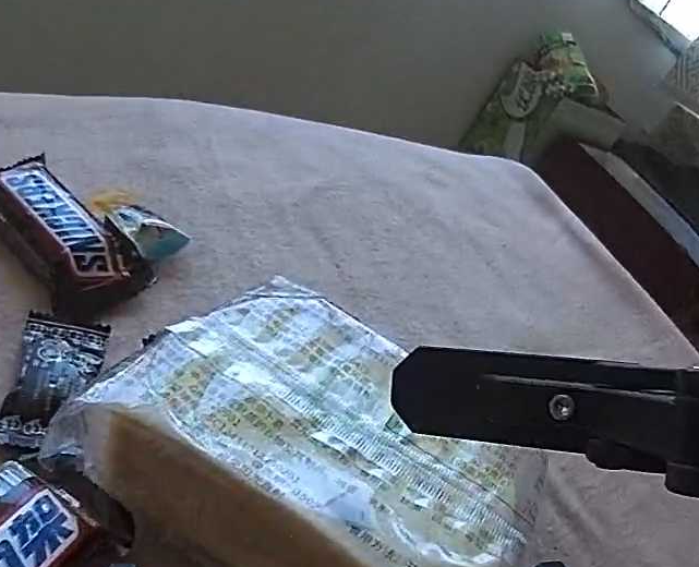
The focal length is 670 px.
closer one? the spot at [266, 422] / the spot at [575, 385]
That would be the spot at [575, 385].
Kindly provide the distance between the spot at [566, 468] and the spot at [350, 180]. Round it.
Approximately 19 cm.
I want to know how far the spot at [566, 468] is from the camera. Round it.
I'd say 25 cm.
